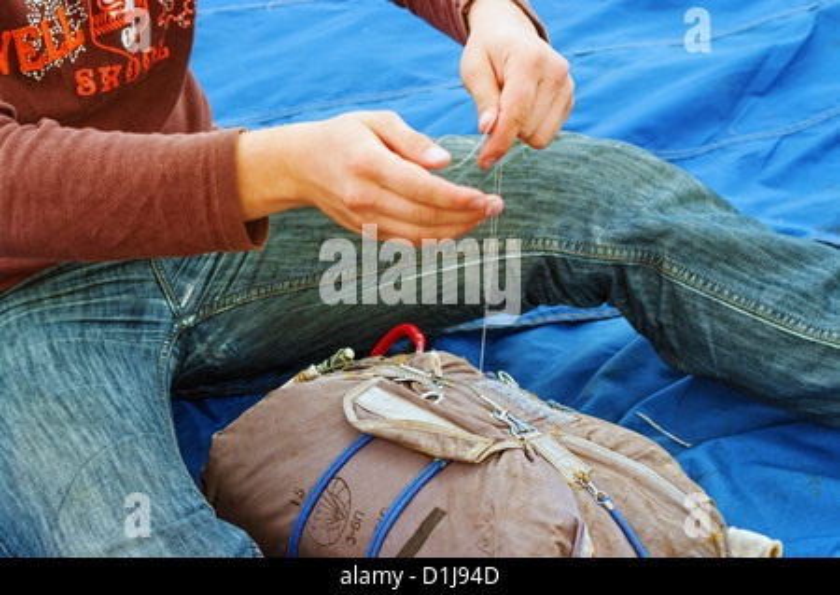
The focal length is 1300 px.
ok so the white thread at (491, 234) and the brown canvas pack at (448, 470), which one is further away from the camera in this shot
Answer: white thread
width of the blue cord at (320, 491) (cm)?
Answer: 0.7
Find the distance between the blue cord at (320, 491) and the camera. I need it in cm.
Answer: 96.6
